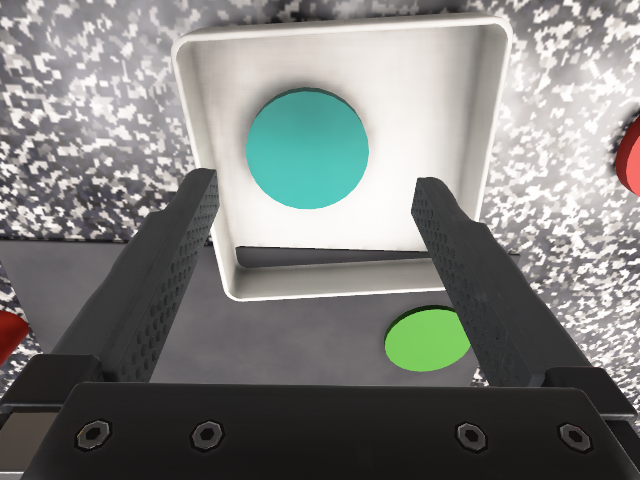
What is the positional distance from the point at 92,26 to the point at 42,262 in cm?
15.6

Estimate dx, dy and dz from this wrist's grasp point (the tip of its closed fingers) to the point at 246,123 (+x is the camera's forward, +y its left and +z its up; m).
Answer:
(0.055, 0.040, 0.044)

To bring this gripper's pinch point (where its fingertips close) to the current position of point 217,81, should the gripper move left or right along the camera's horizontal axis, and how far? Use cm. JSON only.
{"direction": "left", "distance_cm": 5.3}

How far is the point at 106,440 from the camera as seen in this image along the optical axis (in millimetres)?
54

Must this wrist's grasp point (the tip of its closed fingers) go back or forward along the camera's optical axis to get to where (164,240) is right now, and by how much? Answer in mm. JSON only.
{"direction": "back", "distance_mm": 54}

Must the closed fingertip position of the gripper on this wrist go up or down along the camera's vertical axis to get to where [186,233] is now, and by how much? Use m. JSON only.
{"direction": "down", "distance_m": 0.018}

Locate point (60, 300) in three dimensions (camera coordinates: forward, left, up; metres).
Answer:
(0.284, 0.184, -0.043)

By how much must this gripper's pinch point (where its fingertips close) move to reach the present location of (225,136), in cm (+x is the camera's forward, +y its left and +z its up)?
(5.9, 5.2, 3.8)

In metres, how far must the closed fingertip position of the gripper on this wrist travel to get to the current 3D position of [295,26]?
0.07

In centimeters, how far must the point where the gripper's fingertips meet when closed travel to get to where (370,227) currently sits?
10.1

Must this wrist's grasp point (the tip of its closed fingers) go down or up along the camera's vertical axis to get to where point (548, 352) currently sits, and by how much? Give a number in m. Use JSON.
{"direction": "down", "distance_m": 0.044}

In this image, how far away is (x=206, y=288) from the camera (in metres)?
0.28

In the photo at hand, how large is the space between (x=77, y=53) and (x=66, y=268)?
0.14m

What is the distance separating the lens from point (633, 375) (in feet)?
1.16

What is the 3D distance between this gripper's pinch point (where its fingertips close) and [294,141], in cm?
6.2

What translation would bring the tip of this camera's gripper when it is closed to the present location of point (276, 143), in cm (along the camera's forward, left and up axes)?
(5.1, 2.2, 3.2)

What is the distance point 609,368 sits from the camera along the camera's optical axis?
0.35 meters

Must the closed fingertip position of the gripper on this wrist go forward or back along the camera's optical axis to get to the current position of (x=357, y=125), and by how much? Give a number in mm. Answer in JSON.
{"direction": "forward", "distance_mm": 47}

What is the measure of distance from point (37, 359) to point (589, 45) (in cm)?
26.5

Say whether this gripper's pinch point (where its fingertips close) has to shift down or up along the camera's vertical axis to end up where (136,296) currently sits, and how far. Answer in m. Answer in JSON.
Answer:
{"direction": "down", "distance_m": 0.033}
